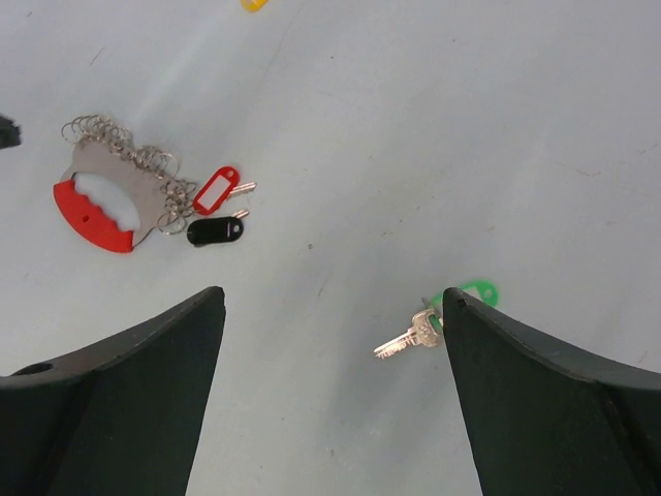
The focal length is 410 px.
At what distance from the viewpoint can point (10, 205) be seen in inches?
15.37

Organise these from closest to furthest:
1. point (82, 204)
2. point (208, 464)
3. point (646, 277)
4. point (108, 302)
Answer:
1. point (646, 277)
2. point (208, 464)
3. point (108, 302)
4. point (82, 204)

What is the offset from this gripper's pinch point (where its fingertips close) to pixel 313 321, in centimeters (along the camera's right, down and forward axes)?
(-1.5, 3.5, 14.4)

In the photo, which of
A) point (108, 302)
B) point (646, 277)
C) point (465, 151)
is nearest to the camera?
point (646, 277)

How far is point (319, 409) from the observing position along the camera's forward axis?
27.4 centimetres

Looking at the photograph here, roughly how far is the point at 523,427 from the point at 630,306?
0.734ft

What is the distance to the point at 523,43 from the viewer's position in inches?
12.96

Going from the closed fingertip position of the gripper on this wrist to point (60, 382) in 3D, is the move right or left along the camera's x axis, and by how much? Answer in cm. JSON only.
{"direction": "left", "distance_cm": 4.4}

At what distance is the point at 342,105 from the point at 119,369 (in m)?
0.311

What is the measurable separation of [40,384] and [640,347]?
0.300 meters

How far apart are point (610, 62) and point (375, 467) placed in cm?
34.4

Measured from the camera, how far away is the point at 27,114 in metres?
0.426

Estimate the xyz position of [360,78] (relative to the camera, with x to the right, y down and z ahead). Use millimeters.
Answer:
(23, -151, 353)

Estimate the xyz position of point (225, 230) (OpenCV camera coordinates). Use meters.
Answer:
(-0.089, -0.016, 0.329)

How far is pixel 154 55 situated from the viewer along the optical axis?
415mm

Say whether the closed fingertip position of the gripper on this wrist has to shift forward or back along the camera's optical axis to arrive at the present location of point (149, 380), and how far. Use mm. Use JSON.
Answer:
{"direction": "back", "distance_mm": 59}

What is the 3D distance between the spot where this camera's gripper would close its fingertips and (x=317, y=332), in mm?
148

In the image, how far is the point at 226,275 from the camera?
32.0cm

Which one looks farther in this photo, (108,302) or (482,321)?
(108,302)

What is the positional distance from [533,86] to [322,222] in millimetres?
198

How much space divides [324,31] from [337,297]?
25.4 cm

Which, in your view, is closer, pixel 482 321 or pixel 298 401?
pixel 482 321

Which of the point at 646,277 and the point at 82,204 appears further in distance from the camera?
the point at 82,204

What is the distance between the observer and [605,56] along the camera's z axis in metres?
0.311

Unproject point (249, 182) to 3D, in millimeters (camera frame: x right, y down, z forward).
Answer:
(-73, -58, 342)

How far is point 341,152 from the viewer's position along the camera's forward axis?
13.12 inches

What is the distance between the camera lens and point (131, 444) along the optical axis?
82 millimetres
